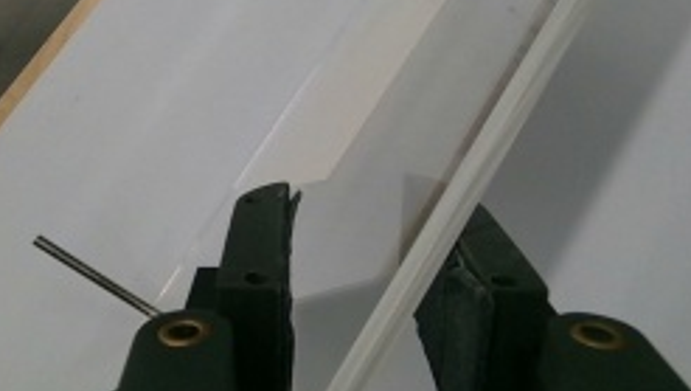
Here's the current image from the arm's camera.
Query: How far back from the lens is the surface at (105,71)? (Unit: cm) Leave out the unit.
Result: 41.2
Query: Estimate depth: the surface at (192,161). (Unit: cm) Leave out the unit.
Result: 34.1
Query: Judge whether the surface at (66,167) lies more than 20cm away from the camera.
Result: yes
